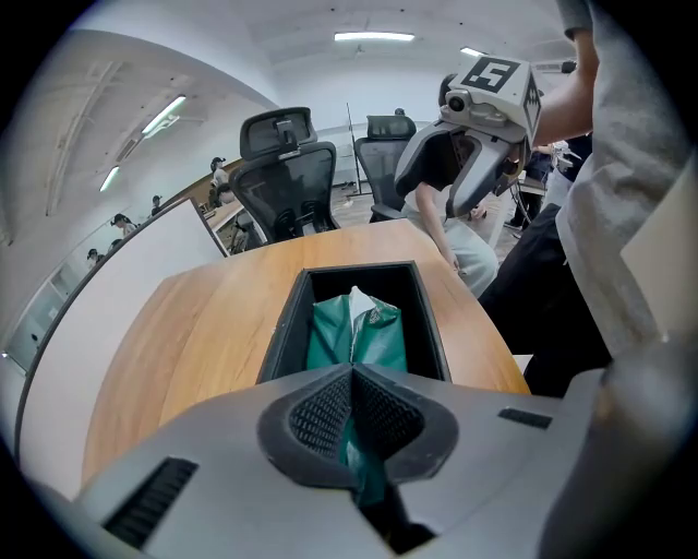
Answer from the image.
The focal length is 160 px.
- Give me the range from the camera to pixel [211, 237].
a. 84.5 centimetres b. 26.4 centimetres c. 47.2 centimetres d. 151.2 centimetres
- a. 84.5 centimetres
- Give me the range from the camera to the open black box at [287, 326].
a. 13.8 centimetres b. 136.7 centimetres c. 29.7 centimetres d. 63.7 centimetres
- a. 13.8 centimetres
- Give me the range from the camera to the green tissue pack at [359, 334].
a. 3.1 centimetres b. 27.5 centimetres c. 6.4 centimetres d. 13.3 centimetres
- d. 13.3 centimetres
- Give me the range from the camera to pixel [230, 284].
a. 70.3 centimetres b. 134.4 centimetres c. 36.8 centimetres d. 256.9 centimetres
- c. 36.8 centimetres
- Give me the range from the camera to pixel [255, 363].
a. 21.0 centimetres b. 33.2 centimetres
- a. 21.0 centimetres
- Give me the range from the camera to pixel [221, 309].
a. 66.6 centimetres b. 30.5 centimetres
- b. 30.5 centimetres
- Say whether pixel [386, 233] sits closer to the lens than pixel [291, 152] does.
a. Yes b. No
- a. Yes
